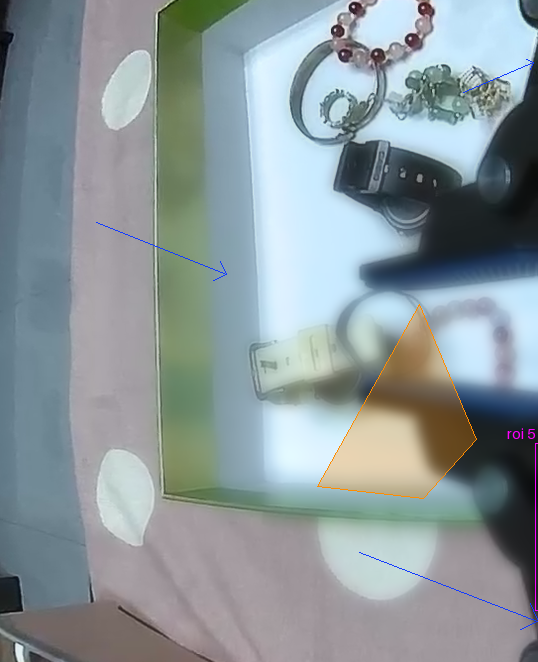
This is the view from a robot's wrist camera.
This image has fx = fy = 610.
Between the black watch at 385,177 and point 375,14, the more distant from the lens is point 375,14.
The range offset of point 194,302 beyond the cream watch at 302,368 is 2.4 inches.
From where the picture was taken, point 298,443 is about 12.5 inches away.
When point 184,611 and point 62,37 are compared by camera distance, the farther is point 62,37.
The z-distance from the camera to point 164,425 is 11.2 inches.
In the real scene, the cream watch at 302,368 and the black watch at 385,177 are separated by 3.3 inches, point to point.
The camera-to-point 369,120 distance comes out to 11.9 inches.
